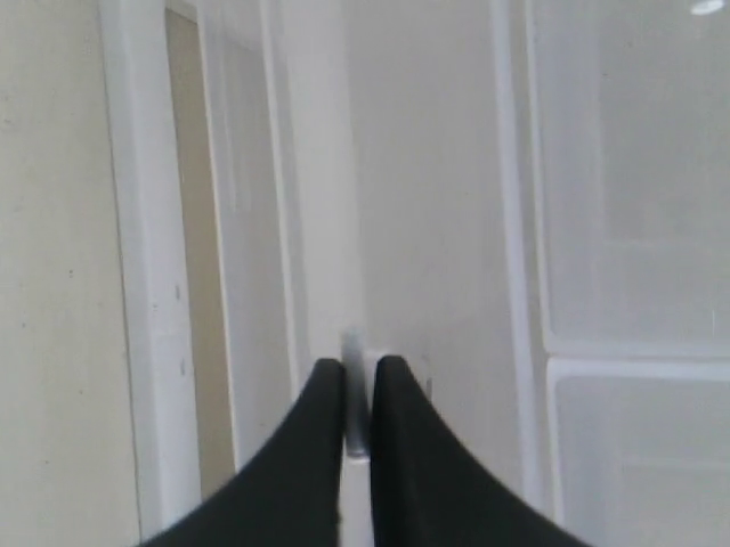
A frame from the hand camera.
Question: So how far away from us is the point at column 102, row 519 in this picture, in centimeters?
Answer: approx. 18.3 centimetres

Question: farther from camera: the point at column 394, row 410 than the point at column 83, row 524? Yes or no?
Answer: no

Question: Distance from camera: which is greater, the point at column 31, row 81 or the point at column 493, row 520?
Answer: the point at column 31, row 81

